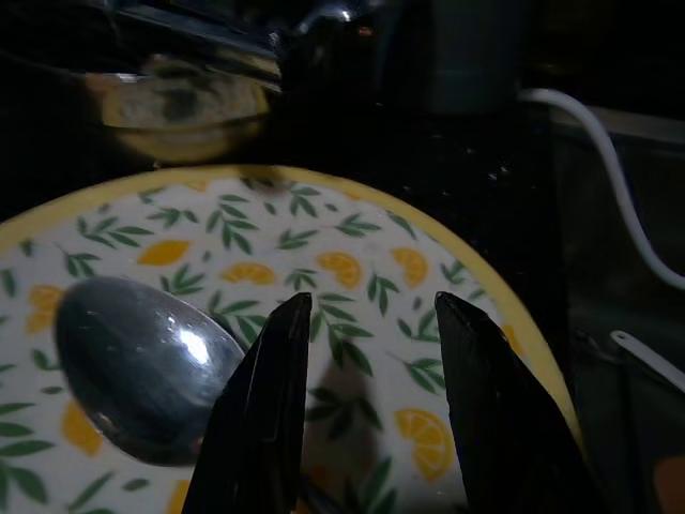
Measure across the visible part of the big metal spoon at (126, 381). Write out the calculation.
True size: about 4.5 cm
Edge pixels: (103, 434), (167, 293)
Apparent size = sqrt((167 - 103)^2 + (434 - 293)^2) = 155 px
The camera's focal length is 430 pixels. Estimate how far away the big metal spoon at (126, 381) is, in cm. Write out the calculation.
Depth = focal length * true size / apparent size = 430 * 4.5 / 155 = 12.5 cm
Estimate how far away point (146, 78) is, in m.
0.174
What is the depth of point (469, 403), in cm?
8.5
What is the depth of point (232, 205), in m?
0.190
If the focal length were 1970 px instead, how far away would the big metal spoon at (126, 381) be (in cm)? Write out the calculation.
Depth = focal length * true size / apparent size = 1970 * 4.5 / 155 = 57.2 cm
